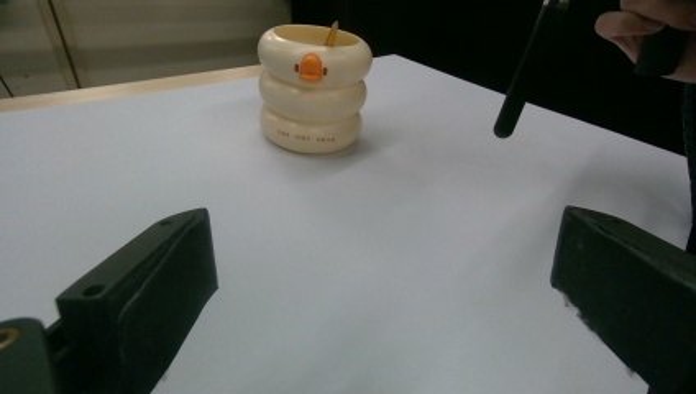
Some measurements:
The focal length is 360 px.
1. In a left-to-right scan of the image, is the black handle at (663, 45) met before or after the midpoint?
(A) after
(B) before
A
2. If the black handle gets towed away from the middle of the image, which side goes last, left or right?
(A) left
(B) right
A
